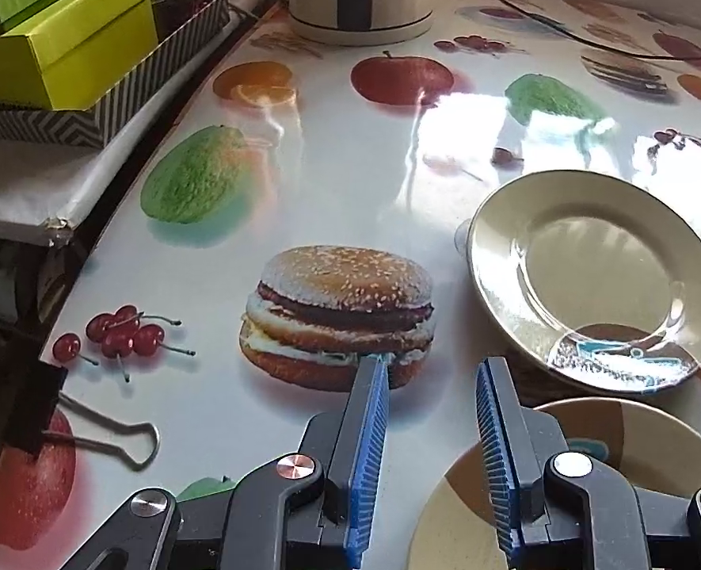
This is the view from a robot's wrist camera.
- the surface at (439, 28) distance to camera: 42.2 cm
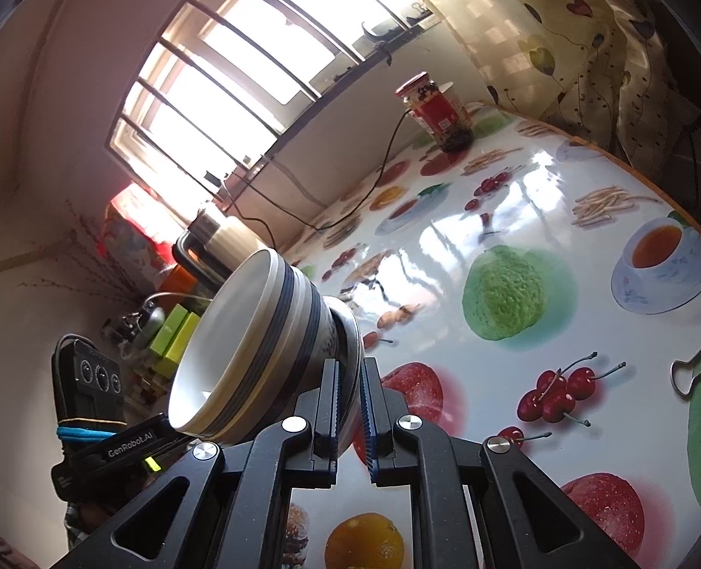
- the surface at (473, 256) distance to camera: 23.8 cm
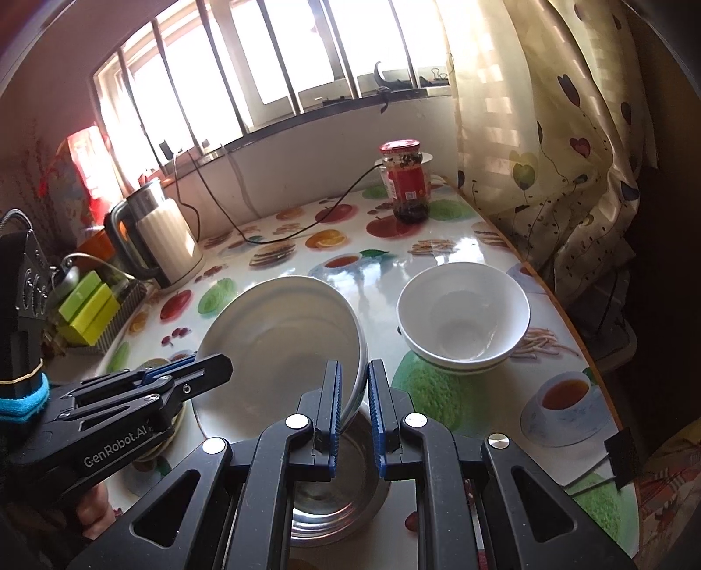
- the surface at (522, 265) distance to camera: 29.2 cm
